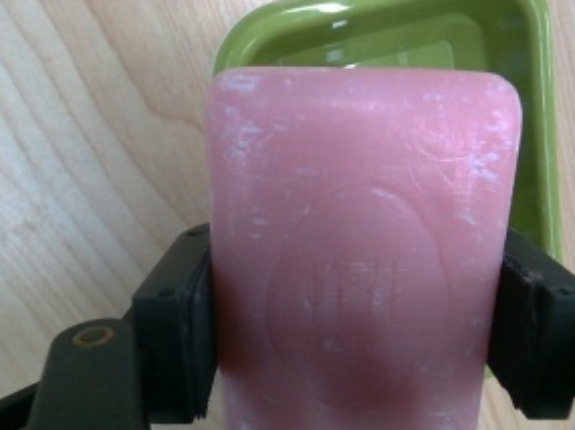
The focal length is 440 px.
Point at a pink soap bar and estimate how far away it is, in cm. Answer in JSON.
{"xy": [364, 154], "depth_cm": 7.1}
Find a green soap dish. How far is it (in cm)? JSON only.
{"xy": [461, 33], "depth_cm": 13.9}
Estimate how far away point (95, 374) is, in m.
0.060
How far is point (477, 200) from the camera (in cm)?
7.3
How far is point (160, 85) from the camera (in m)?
0.143
